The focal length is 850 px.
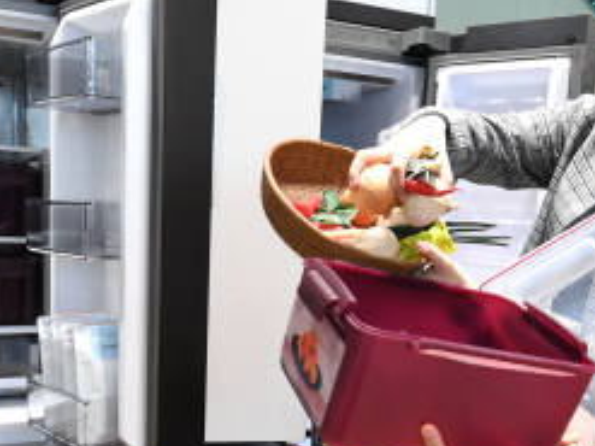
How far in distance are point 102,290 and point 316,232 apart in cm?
134

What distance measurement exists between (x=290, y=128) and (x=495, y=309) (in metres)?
1.05

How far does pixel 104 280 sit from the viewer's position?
2.43 m

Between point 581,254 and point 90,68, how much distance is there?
125cm

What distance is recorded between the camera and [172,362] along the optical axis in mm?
1838

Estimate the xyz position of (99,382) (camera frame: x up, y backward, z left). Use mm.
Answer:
(-398, -2082, 493)

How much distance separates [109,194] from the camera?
237 centimetres

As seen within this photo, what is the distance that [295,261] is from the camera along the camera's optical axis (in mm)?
2235

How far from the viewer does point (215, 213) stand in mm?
2184

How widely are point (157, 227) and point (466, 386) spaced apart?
96 cm

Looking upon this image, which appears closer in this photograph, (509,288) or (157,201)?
(509,288)

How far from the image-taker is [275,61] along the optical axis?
218cm

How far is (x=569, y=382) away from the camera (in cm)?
103

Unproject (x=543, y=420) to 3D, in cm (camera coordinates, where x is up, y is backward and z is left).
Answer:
(-25, -106, -31)

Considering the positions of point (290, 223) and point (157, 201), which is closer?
point (290, 223)

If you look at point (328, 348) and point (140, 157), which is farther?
point (140, 157)

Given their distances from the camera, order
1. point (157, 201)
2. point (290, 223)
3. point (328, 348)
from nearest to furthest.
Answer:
point (328, 348) → point (290, 223) → point (157, 201)

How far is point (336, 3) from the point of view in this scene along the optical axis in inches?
100

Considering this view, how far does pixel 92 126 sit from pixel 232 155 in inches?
19.6

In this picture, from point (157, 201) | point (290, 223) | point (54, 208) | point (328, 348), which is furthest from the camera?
point (54, 208)

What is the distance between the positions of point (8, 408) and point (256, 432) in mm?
935

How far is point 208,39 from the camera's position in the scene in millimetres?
1849

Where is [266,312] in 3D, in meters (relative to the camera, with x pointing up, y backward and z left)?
(-0.24, -2.24, 0.08)
